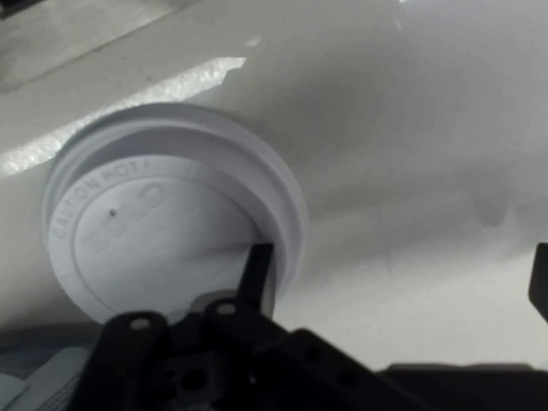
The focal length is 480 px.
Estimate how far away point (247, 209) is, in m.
0.151
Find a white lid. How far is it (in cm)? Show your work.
Position in the image: (171, 188)
Edges: (47, 244), (291, 174)
Size in the image = √((291 - 47)² + (244 - 174)²) = 254 px
Physical size ≈ 8.3 cm
Distance = focal length × physical size / size in the image = 480 × 8.3 / 254 = 15.7 cm
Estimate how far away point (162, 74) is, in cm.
14.2
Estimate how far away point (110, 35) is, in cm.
13.5
